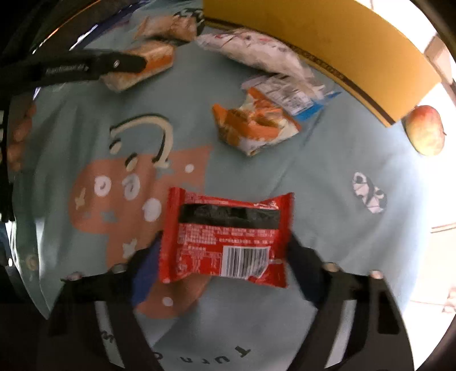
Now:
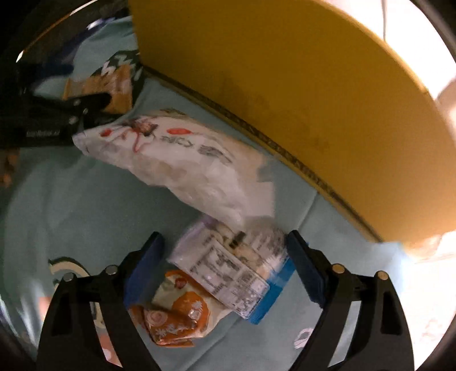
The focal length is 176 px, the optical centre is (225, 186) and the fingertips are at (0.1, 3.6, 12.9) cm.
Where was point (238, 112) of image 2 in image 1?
[278, 33]
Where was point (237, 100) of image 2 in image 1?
[277, 26]
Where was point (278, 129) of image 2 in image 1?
[302, 39]
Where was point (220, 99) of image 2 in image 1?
[265, 27]
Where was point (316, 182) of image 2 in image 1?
[332, 72]
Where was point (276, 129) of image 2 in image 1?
[301, 39]
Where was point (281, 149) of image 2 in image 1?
[307, 53]
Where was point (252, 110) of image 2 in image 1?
[286, 30]
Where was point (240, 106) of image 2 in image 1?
[279, 29]
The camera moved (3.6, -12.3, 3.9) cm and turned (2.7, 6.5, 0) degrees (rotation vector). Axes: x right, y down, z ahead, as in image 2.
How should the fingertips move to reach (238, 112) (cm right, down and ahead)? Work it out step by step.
In image 1: (278, 33)
Lens distortion: too large to triangulate
Depth by eye ≈ 12.0 cm
Right of the camera ≈ 0.9 cm
Down from the camera ≈ -5.4 cm
From the fingertips = (right, down, depth) - fingertips = (0.9, -5.4, 12.0) - (0.1, 3.6, 12.9) = (0.8, -9.0, -0.9) cm
Between the fingers? no
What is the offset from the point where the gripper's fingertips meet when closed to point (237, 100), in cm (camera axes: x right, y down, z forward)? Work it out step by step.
In image 1: (277, 26)
Lens distortion: too large to triangulate
Depth by eye ≈ 11.2 cm
Right of the camera ≈ 0.8 cm
Down from the camera ≈ -6.0 cm
From the fingertips = (right, down, depth) - fingertips = (0.8, -6.0, 11.2) - (0.1, 3.6, 12.9) = (0.7, -9.6, -1.7) cm
Between the fingers? no
